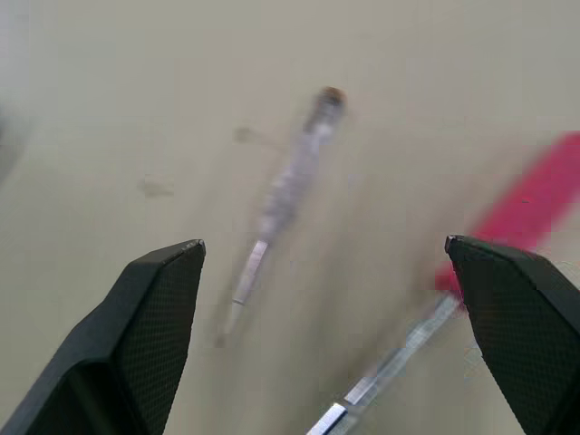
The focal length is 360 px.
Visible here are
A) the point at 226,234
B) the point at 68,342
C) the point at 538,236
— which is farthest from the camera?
the point at 226,234

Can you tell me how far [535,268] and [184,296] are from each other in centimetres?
7.6

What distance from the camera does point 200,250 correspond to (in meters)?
0.099

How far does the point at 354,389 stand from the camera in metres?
0.127

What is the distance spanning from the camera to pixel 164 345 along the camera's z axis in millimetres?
72

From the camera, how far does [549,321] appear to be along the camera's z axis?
2.44 inches

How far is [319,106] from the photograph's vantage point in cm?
17.7

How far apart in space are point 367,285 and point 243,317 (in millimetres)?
51

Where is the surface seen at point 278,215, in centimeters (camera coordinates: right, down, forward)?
(-0.5, -0.1, 15.8)

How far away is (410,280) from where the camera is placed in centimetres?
13.9

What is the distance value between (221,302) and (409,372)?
0.076 m

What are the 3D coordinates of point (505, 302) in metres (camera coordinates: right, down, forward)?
(0.046, 0.018, 0.074)

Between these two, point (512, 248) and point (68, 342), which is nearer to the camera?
point (68, 342)

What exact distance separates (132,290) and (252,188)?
0.340 ft

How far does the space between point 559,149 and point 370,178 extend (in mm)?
81

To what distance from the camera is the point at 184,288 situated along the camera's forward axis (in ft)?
0.279

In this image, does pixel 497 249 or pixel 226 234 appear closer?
pixel 497 249

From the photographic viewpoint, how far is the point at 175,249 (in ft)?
0.284

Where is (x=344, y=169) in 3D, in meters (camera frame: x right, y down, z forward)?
(0.025, -0.022, 0.161)

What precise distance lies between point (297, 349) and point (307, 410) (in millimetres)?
21

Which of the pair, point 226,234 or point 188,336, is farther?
point 226,234

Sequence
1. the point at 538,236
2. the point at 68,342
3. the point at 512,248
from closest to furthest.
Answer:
the point at 68,342 → the point at 512,248 → the point at 538,236

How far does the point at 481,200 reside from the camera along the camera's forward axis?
0.481ft
